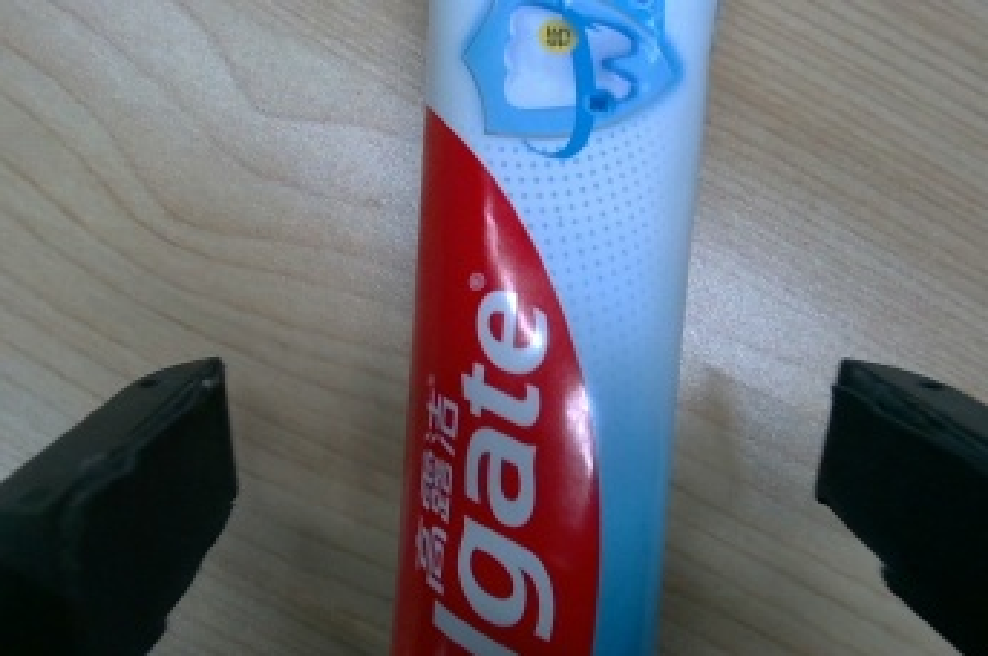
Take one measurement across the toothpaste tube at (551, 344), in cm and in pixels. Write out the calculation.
Actual size ≈ 3.8 cm
Endpoints: (412, 337), (677, 352)
Size in pixels = √((677 − 412)² + (352 − 337)²) = 265 px
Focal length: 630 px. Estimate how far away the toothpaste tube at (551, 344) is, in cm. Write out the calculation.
Distance = focal length × actual size ÷ size in pixels = 630 × 3.8 ÷ 265 = 9.0 cm
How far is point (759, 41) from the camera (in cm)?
11.6
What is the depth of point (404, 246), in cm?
11.5
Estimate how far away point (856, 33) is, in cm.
11.6
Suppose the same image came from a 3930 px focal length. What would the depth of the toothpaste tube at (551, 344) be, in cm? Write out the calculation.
Distance = focal length × actual size ÷ size in pixels = 3930 × 3.8 ÷ 265 = 56.4 cm
